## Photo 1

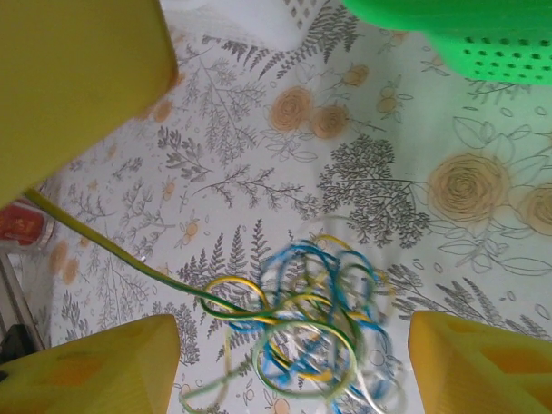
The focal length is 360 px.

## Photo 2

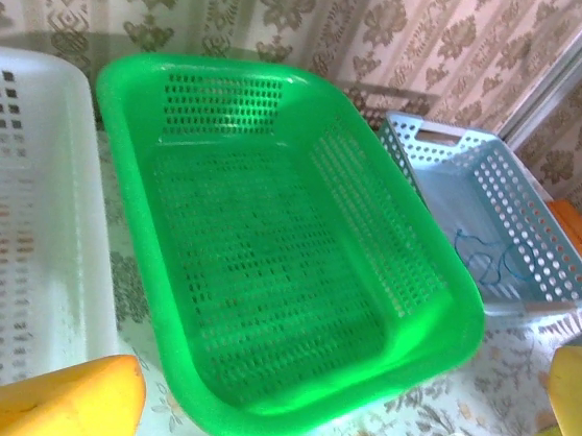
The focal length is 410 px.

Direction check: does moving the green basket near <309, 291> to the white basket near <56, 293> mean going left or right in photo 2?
left

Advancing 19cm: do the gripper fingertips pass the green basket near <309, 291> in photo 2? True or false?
false

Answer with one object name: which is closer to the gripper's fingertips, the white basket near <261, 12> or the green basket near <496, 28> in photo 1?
green basket

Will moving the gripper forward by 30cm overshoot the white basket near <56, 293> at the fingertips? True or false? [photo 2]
true

